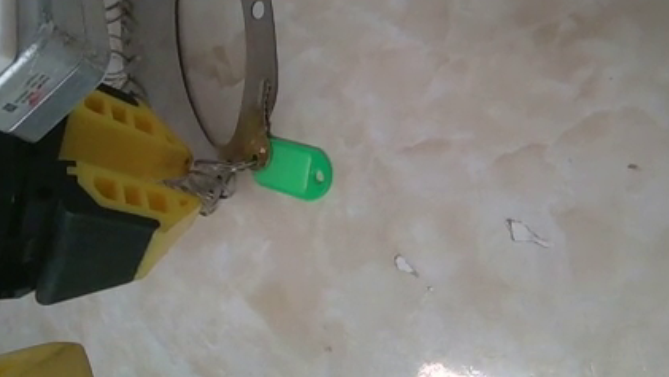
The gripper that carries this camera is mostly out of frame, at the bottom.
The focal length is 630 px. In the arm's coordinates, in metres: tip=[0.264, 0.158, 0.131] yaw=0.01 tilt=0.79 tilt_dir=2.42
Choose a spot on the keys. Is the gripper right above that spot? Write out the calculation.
Keys: at (210, 180)
Spot straight below the gripper: (640, 263)
Offset right in the image: about -0.203 m
Offset up in the image: about 0.023 m
Image right, in the arm's axes = (cos(yaw), sin(yaw)) = (cos(0.01), sin(0.01)) = (1.000, 0.010)
Image up, in the arm's axes = (-sin(yaw), cos(yaw)) = (-0.010, 1.000)
Move = offset right * image right + offset up * image up = -0.203 * (1.000, 0.010) + 0.023 * (-0.010, 1.000) = (-0.203, 0.021) m
Target = tip + move = (0.264, 0.158) + (-0.203, 0.021) = (0.061, 0.179) m
Length of the move = sqrt((-0.203)^2 + 0.021^2) = 0.204 m
Lined up (within 0.02 m)? 0.204 >= 0.02, so no
